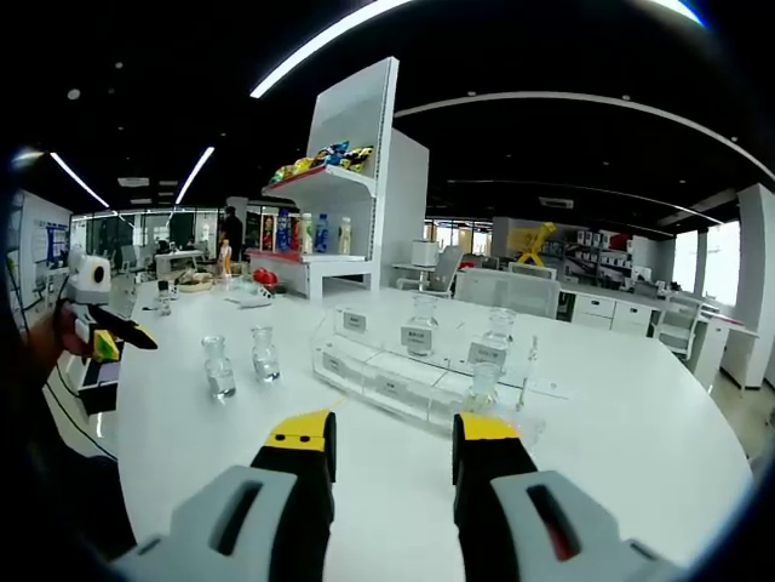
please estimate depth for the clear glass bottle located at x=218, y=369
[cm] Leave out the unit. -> 29.0
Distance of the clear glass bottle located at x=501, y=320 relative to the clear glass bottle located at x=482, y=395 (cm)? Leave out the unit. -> 10.0
